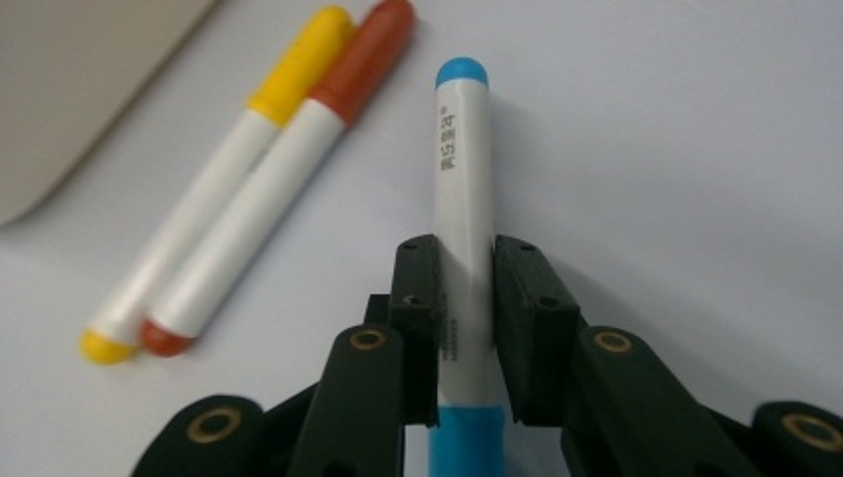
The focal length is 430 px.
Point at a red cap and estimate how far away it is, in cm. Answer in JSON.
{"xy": [346, 86], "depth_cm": 13.7}
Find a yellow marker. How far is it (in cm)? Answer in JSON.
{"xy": [110, 340], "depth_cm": 12.7}
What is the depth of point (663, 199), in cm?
12.3
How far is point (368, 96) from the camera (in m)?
0.143
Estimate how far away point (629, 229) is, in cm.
12.2
